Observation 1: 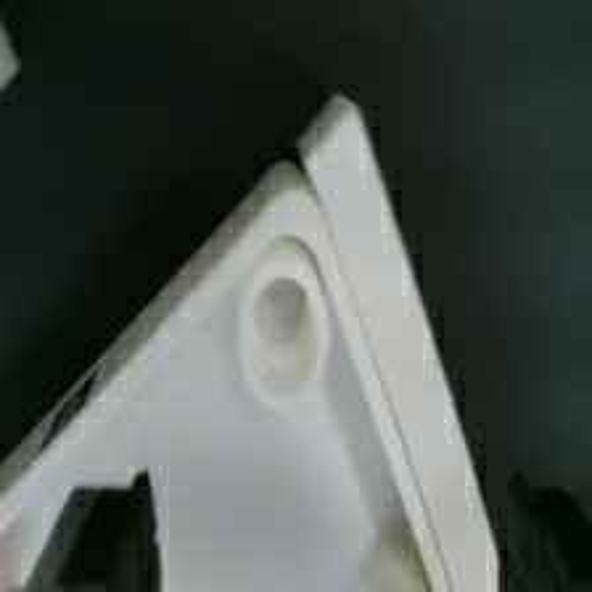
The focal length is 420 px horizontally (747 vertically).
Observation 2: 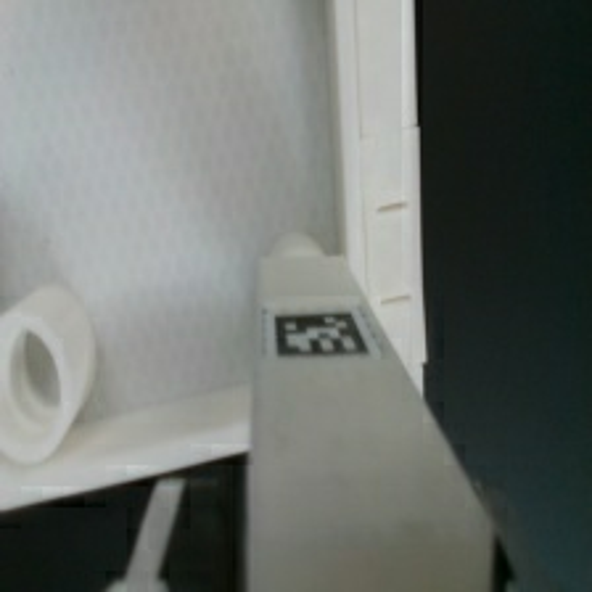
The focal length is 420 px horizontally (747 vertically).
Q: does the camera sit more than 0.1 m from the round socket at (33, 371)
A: yep
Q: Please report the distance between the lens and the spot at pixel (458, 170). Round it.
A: 0.18 m
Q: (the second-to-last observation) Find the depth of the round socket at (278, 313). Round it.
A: 0.17 m
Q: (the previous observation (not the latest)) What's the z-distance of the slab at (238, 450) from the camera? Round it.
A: 0.18 m
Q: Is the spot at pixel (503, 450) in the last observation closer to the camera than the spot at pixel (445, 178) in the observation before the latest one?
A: nope
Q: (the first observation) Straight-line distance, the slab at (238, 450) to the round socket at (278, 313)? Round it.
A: 0.04 m
